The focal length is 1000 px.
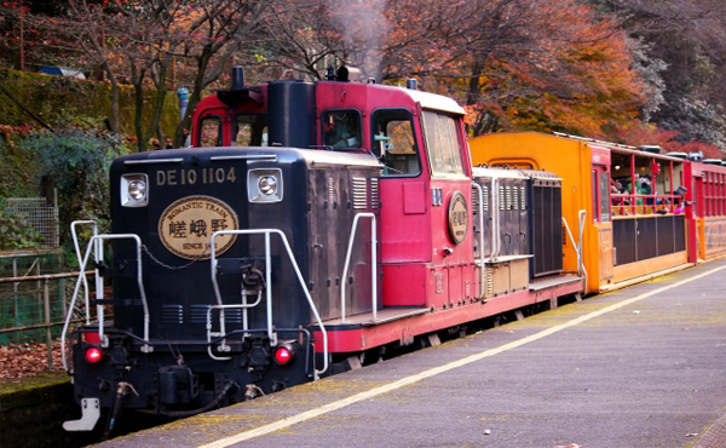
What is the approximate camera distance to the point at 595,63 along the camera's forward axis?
27.4 m

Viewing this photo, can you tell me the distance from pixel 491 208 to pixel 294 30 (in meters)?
6.23

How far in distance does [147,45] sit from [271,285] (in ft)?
26.6

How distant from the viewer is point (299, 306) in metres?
8.83

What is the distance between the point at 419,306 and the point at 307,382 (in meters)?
2.16

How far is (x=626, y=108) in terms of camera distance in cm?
3084

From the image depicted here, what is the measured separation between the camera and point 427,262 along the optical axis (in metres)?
10.4

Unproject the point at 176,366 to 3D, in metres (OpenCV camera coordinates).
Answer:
(-1.63, 1.24, 8.72)

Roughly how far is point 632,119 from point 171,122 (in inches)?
660

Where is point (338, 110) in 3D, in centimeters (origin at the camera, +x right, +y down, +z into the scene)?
(-25, -114, 1009)

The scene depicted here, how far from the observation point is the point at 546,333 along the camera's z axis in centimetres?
1166

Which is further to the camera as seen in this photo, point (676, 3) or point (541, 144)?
point (676, 3)

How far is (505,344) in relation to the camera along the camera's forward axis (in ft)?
35.1

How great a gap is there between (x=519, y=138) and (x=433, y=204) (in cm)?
747

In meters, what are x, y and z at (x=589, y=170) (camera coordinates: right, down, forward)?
(3.98, -0.94, 17.53)

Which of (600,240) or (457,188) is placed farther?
(600,240)

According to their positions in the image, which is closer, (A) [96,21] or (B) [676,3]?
(A) [96,21]

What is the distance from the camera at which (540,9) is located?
21.6 m

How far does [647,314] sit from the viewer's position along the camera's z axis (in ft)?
44.7

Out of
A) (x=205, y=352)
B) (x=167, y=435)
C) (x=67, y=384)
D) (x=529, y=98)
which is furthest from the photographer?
(x=529, y=98)

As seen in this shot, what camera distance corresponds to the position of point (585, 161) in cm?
1761

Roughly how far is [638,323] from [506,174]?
3.02 metres

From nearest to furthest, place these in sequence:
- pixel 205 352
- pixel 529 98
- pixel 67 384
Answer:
pixel 205 352
pixel 67 384
pixel 529 98
